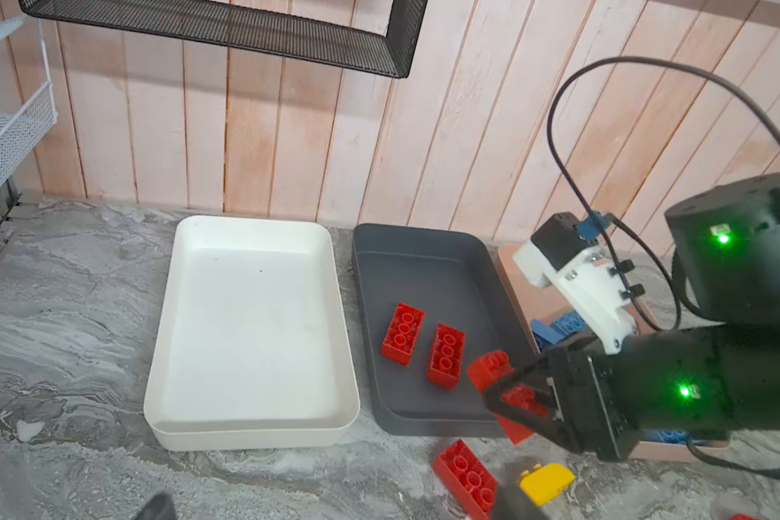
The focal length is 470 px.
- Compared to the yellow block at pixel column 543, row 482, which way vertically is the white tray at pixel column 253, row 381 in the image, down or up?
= up
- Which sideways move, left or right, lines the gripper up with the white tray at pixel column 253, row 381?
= left
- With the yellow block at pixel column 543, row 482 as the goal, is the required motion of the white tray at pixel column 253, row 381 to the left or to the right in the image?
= right
